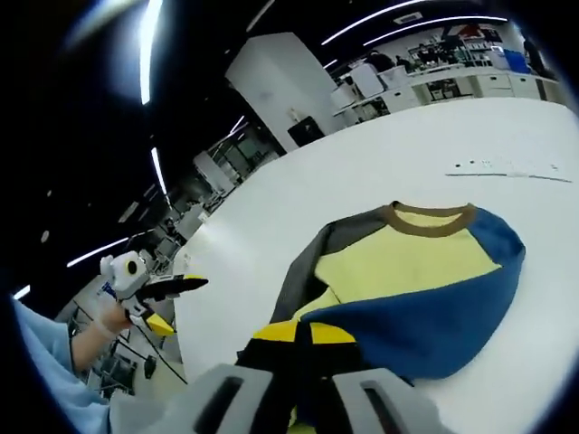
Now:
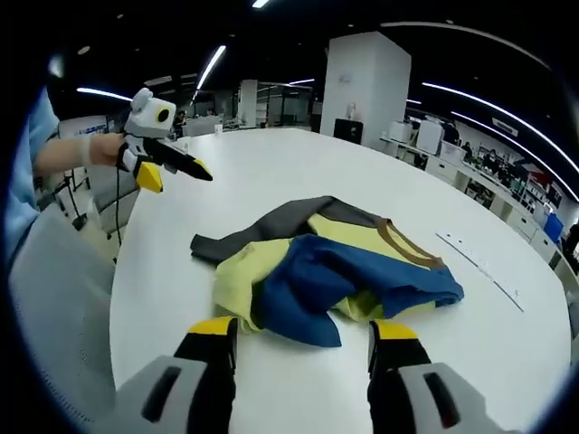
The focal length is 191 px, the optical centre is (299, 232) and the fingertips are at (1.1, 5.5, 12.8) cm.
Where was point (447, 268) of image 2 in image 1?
[482, 209]
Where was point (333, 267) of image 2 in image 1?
[356, 326]
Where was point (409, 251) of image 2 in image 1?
[435, 224]
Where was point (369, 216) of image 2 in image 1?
[373, 215]
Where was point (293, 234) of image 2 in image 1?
[303, 303]
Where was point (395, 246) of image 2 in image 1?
[417, 230]
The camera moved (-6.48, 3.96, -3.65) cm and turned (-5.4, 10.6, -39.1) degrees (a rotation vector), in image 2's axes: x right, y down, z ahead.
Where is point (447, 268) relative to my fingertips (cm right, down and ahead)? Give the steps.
Match in image 1: (482, 209)
Lens distortion: too large to triangulate
Depth ≈ 23.8 cm
Right of the camera ≈ 23.9 cm
Down from the camera ≈ 5.8 cm
Offset = (right, down, depth) − fingertips = (23.9, 5.8, 23.8) − (1.1, 5.5, 12.8) = (22.8, 0.3, 11.0) cm
Between the fingers? no
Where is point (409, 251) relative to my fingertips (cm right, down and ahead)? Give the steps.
Match in image 1: (435, 224)
Lens distortion: large, but it mostly cancels out here
Corrected for the turn = (435, 224) rotated by (5.4, -10.6, 39.1) degrees = (372, 276)
Parallax in x = 372 − 409 = -37 px
Pixels from centre = 372 − 299 = 73 px
Depth = (focal length × move right − pixels from centre × move ahead) / parallax = (191 × (-6.48) − 73 × (-3.65)) / (-37) = (-1237.68 − (-266.45)) / (-37) = -971.23 / (-37) = 26.2 cm
Right of the camera ≈ 17.0 cm
Down from the camera ≈ 3.0 cm
Offset = (right, down, depth) − fingertips = (17.0, 3.0, 26.2) − (1.1, 5.5, 12.8) = (15.9, -2.5, 13.4) cm
Between the fingers? no
